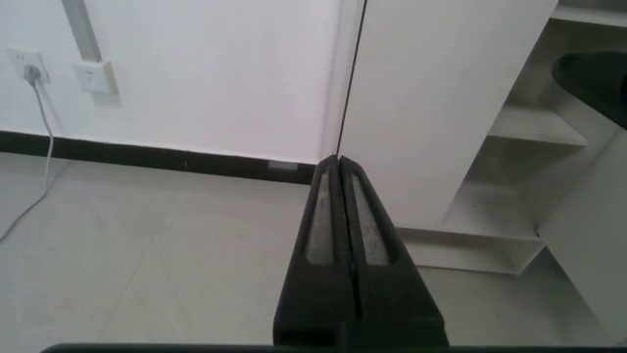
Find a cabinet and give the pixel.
[441, 108]

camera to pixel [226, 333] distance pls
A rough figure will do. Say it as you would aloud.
Four hundred ninety-nine millimetres.

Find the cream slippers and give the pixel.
Not in this picture.

